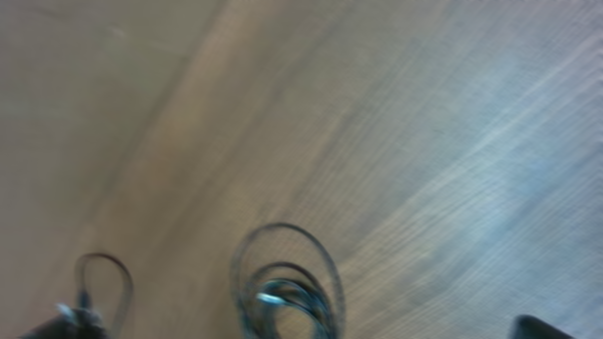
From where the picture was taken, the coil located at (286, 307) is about 51.6 centimetres away.
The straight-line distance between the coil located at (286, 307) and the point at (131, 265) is 31.7 centimetres.
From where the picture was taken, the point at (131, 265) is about 69.0 centimetres away.
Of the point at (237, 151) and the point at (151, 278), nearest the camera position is the point at (237, 151).
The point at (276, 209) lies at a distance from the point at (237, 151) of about 10.0 centimetres.
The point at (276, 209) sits 52.6 centimetres from the camera.
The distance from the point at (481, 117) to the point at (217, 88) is 35.4 centimetres.
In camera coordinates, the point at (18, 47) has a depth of 47.7 centimetres.
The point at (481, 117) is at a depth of 39.4 centimetres.
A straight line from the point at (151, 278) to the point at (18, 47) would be 37.2 centimetres long.
